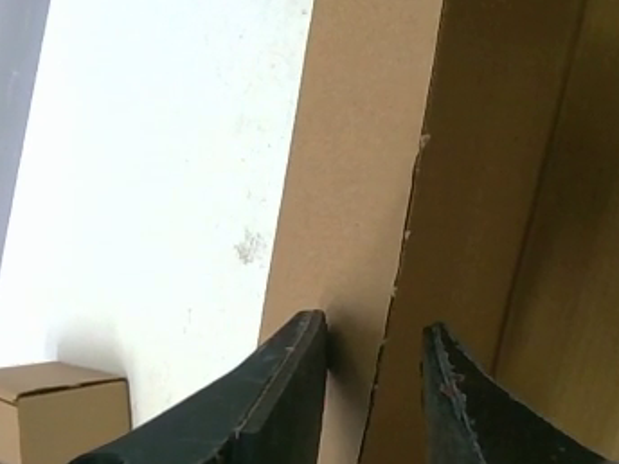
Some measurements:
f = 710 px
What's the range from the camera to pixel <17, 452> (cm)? 38.7 cm
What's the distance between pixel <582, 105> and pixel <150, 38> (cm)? 26.4 cm
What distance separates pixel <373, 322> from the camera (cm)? 13.4 cm
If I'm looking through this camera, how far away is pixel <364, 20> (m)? 0.136 m
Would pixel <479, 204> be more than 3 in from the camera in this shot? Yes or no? yes
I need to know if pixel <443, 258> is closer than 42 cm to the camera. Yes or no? yes
